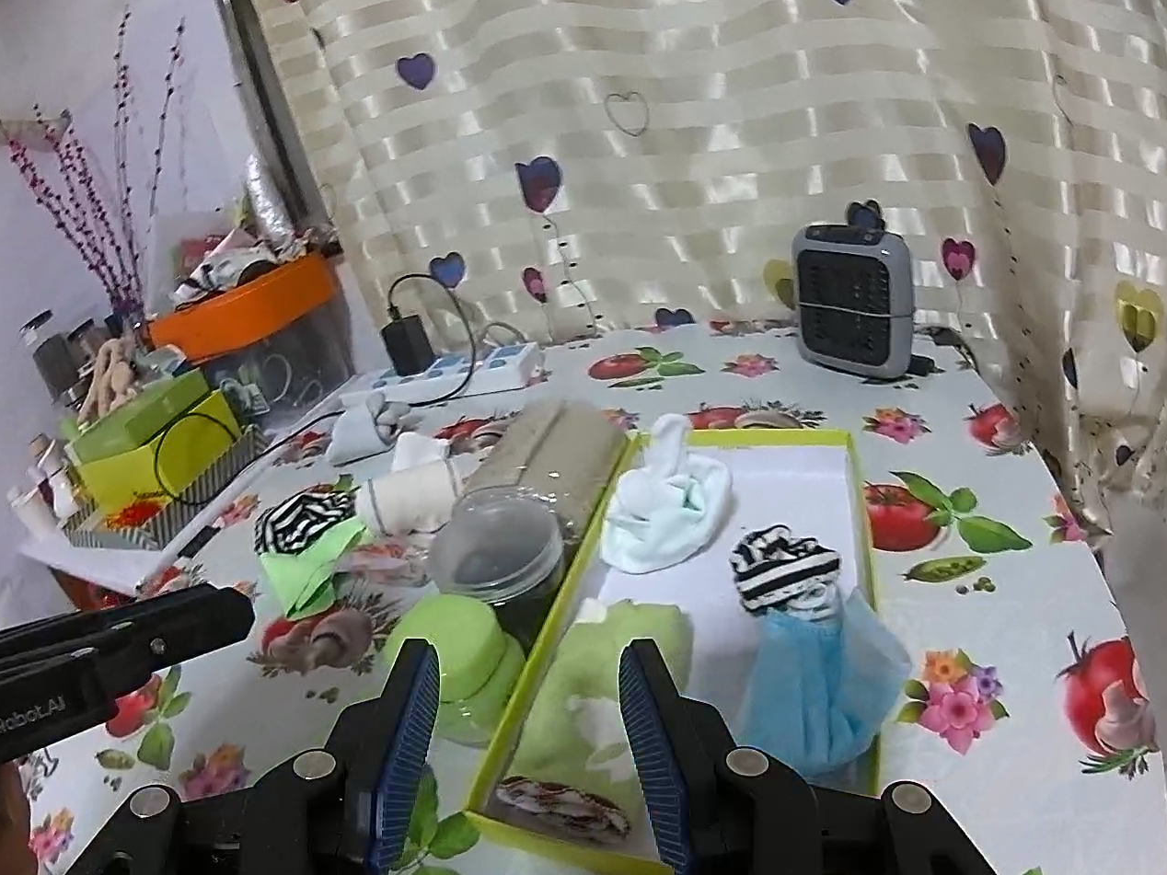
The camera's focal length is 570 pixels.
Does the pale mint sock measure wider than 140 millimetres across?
no

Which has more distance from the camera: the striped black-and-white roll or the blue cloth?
the striped black-and-white roll

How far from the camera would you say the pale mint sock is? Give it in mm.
305 millimetres

